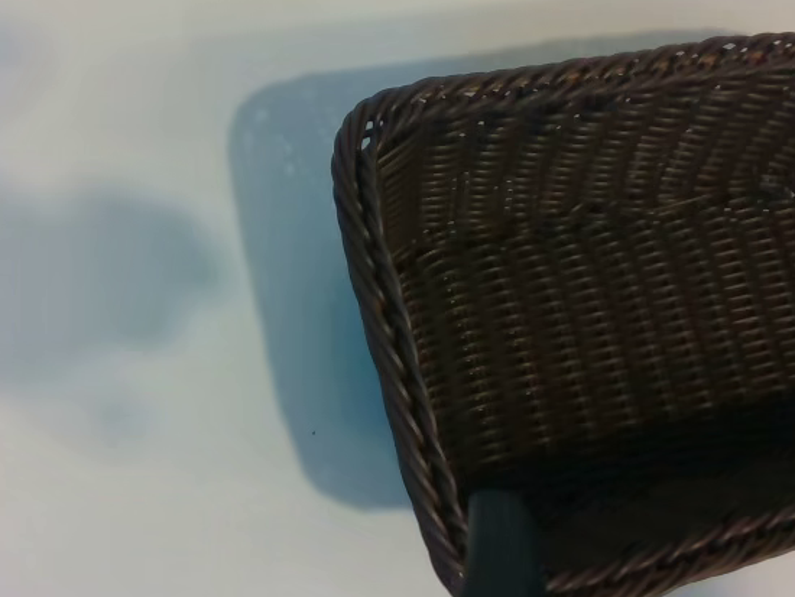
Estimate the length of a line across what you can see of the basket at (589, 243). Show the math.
Actual span ≈ 19.9 cm
Opposite edges: (578, 59), (654, 596)
Span in pixels = sqrt((654 - 578)^2 + (596 - 59)^2) = 542 px
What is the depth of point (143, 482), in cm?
30.8
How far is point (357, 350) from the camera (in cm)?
34.4
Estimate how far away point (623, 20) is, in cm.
42.2
